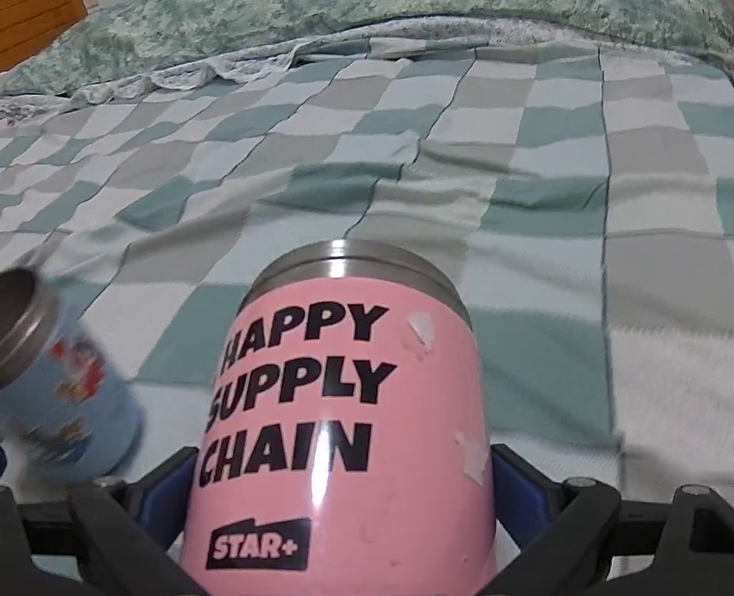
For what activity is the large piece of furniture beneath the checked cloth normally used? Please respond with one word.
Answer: Sleeping
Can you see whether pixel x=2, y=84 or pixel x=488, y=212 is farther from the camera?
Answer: Pixel x=2, y=84
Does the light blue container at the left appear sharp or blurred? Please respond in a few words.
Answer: Somewhat blurred
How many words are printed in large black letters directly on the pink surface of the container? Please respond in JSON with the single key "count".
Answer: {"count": 3}
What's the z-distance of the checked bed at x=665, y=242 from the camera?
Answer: 33.5 centimetres
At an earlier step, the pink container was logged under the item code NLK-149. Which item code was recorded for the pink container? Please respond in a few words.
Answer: Item code NLK-149
